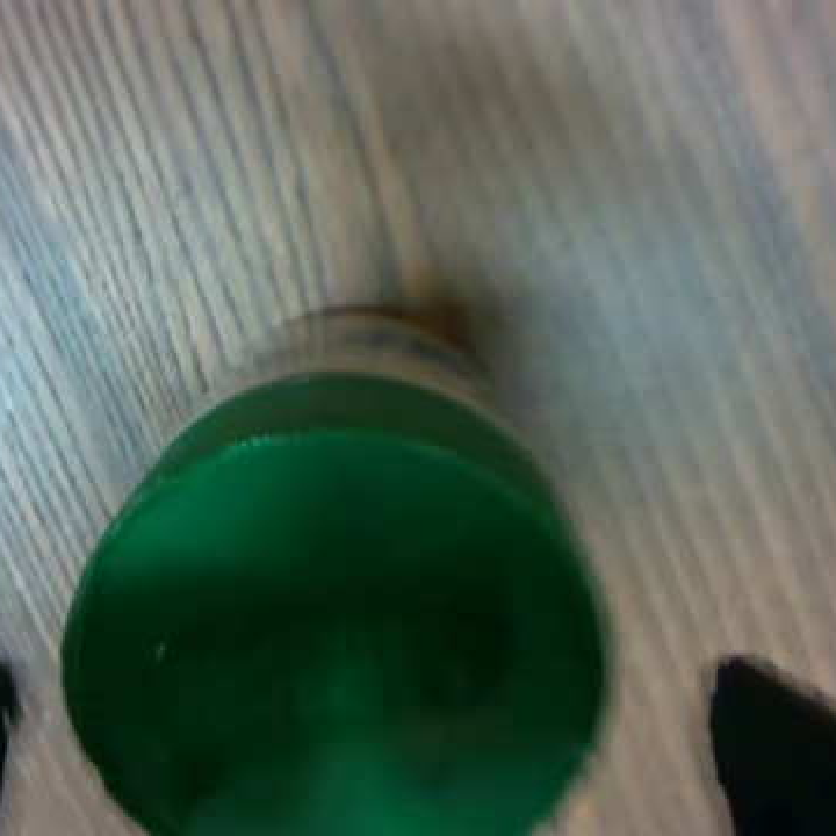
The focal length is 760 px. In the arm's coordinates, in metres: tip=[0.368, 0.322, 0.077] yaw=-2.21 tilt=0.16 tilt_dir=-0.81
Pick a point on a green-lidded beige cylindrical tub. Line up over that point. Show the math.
Green-lidded beige cylindrical tub: at (333, 653)
Going straight down, the gripper lands at: (374, 691)
Error right in the picture ≈ -0.005 m
Error up in the picture ≈ 0.007 m
Picture right, in the arm's axes = (cos(yaw), sin(yaw)) = (cos(-2.21), sin(-2.21)) = (-0.597, -0.803)
Picture up, in the arm's axes = (-sin(yaw), cos(yaw)) = (0.803, -0.597)
Move = error right × picture right + error up × picture up = -0.005 × (-0.597, -0.803) + 0.007 × (0.803, -0.597) = (0.009, 0.000) m
Target = tip + move = (0.368, 0.322) + (0.009, 0.000) = (0.377, 0.322) m
Distance to move = √(0.009² + 0.000²) = 0.009 m
Lined up before the move (within 0.02 m)? 0.009 < 0.02, so yes
